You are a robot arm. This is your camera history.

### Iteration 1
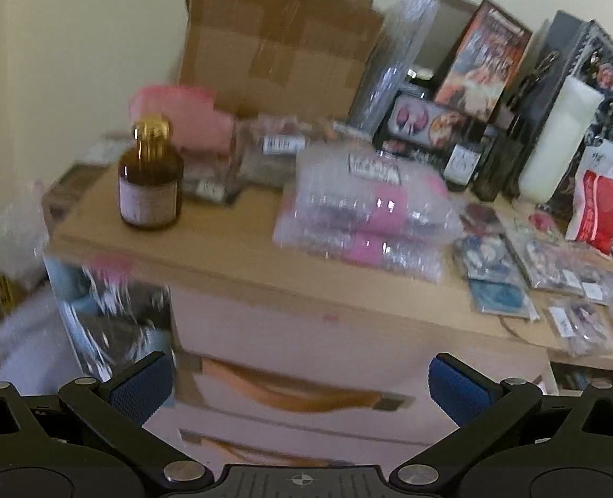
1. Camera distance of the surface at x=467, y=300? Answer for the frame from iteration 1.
Roughly 29.0 centimetres from the viewpoint.

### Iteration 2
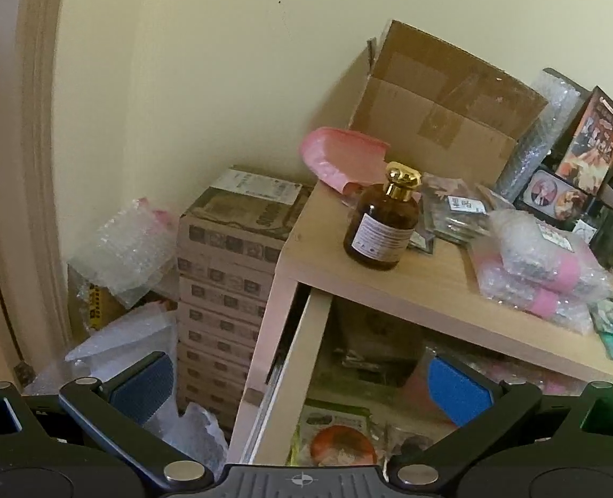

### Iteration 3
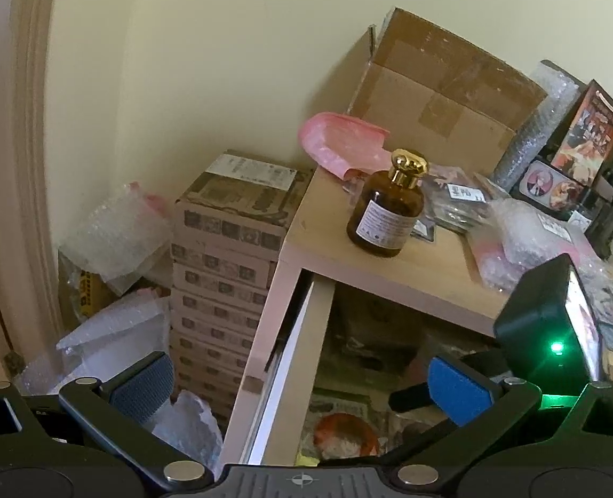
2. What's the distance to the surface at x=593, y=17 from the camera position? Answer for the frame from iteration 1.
That's 40.1 centimetres.
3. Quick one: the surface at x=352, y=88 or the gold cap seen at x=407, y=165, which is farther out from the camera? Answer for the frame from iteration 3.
My answer is the surface at x=352, y=88.
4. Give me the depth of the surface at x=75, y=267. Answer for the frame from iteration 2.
Maybe 62.3 centimetres.
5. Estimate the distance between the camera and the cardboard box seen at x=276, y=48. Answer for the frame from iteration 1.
37.1 centimetres, roughly.
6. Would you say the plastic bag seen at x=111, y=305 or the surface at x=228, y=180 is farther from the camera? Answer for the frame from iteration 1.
The more distant is the surface at x=228, y=180.
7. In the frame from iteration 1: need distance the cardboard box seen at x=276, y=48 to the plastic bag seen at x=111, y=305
29.2 centimetres or so.
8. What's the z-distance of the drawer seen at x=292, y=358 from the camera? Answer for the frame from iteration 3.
The drawer seen at x=292, y=358 sits about 23.2 centimetres away.
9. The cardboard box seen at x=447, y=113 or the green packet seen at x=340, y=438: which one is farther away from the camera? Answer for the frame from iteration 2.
The cardboard box is deeper.
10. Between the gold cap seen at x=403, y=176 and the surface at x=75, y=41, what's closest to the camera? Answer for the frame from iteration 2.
The gold cap seen at x=403, y=176 is nearer the lens.
